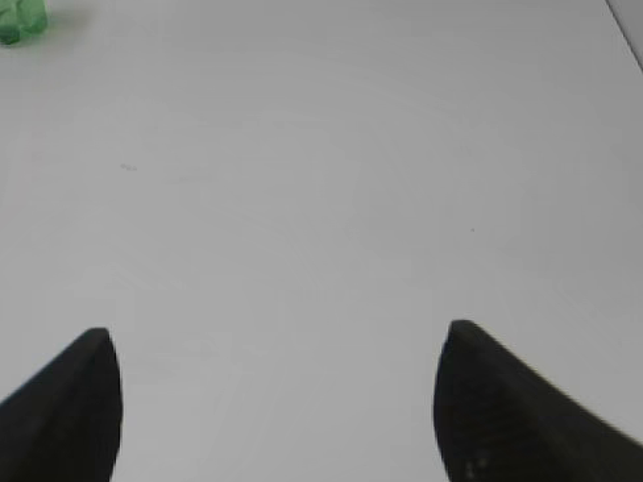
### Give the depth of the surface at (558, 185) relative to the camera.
Around 464mm.

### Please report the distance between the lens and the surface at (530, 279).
Around 414mm.

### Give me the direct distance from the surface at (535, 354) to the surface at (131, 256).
Around 255mm.

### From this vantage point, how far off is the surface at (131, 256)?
Around 414mm.

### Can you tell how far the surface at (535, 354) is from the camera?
Around 382mm.

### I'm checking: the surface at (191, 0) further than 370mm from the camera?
Yep.

